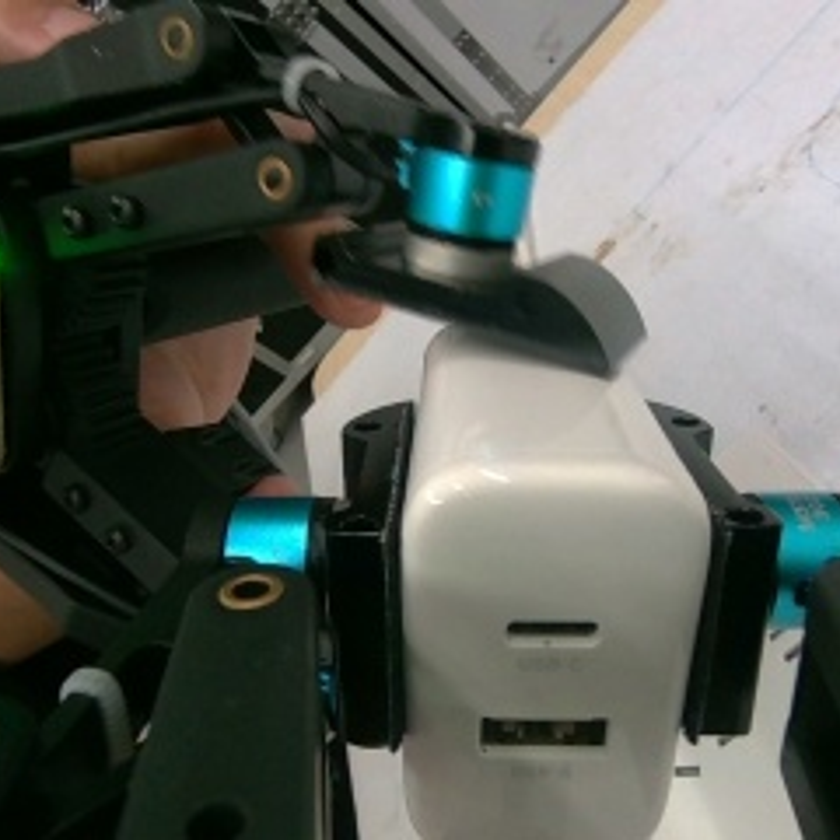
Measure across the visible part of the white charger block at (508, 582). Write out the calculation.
Real size: about 2.8 cm
Opposite edges: (404, 582), (701, 582)
Size in the image = 701 - 404 = 297 px
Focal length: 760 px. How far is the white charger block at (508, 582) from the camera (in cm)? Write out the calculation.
Distance = focal length * real size / size in the image = 760 * 2.8 / 297 = 7.2 cm
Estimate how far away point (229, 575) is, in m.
0.071
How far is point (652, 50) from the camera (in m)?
0.426
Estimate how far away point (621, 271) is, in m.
0.349
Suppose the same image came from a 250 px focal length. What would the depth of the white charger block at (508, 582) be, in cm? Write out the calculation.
Distance = focal length * real size / size in the image = 250 * 2.8 / 297 = 2.4 cm
